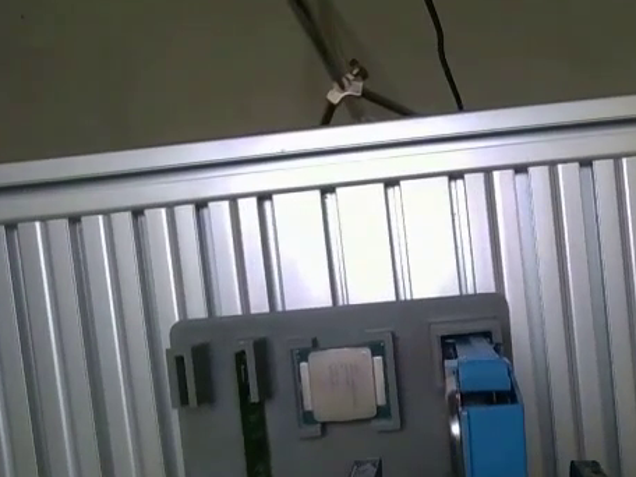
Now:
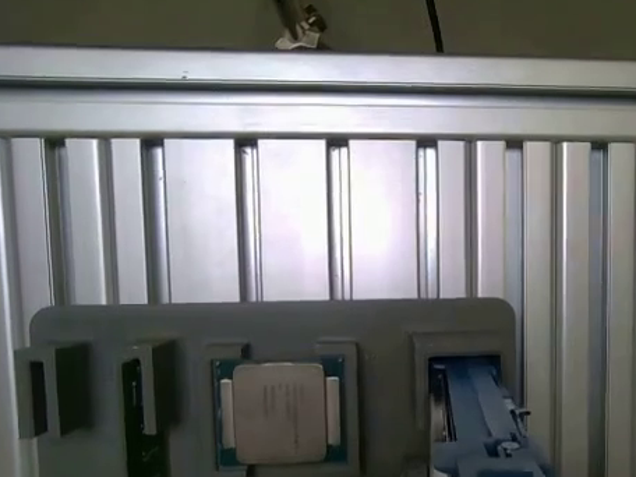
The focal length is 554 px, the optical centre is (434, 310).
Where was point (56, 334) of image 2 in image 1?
[188, 337]
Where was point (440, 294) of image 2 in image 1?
[461, 288]
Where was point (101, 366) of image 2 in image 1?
[219, 356]
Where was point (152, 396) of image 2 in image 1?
[257, 374]
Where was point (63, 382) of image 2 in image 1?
[196, 368]
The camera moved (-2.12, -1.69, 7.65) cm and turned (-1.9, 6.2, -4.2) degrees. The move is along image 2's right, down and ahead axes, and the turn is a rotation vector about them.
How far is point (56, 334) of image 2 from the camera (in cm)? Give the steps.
Match in image 1: (188, 337)
Lens distortion: small
With the camera's turn undone = (188, 337) rotated by (1.9, -6.2, 4.2) degrees = (112, 298)
Parallax in x = 112 − 56 = 56 px
Pixels from centre = 112 − 434 = -322 px
Depth = (focal length × move right − pixels from centre × move ahead) / parallax = (554 × (-2.12) − (-322) × 7.65) / 56 = (-1174.48 − (-2463.3)) / 56 = 1288.82 / 56 = 23.0 cm
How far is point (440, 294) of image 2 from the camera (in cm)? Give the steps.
Match in image 1: (461, 288)
Lens distortion: small
With the camera's turn undone = (461, 288) rotated by (1.9, -6.2, 4.2) degrees = (403, 269)
Parallax in x = 403 − 440 = -37 px
Pixels from centre = 403 − 434 = -31 px
Depth = (focal length × move right − pixels from centre × move ahead) / parallax = (554 × (-2.12) − (-31) × 7.65) / (-37) = (-1174.48 − (-237.15)) / (-37) = -937.33 / (-37) = 25.3 cm
